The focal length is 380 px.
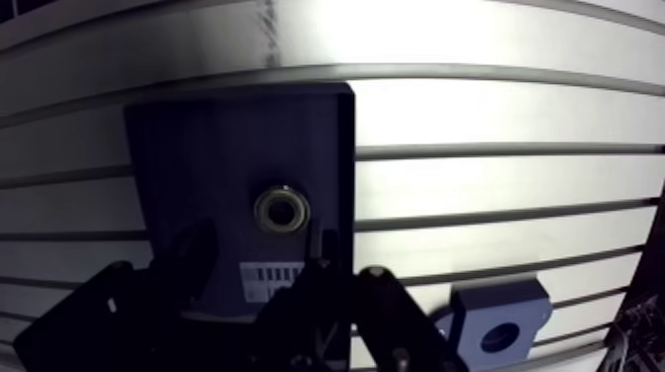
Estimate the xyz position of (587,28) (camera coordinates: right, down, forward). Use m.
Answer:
(0.173, -0.112, 0.191)

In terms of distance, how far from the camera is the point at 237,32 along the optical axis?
0.195 meters

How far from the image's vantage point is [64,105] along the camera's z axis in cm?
20.9

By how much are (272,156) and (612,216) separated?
0.276m

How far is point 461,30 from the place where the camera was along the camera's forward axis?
0.643ft

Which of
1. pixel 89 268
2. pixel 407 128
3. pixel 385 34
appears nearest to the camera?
pixel 385 34

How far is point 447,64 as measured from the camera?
0.210m

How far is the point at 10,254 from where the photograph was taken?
0.256 meters

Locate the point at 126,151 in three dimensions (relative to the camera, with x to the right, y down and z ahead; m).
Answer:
(-0.132, -0.029, 0.222)

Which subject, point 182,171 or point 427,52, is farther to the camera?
point 182,171

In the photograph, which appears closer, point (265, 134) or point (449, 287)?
point (265, 134)

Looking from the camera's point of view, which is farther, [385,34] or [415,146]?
[415,146]

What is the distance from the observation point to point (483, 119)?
21.9 centimetres

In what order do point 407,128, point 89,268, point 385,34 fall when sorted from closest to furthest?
point 385,34 → point 407,128 → point 89,268

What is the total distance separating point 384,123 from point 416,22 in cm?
6.3

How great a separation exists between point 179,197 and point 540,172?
0.244m

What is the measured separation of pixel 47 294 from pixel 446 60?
38.1cm

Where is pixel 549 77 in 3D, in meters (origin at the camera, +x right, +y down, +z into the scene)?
(0.147, -0.079, 0.212)

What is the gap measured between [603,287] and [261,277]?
0.313m

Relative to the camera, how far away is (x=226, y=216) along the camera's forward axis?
0.236 metres

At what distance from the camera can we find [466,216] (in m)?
0.254

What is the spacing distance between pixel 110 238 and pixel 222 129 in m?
0.131

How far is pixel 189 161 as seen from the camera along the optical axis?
0.221 meters
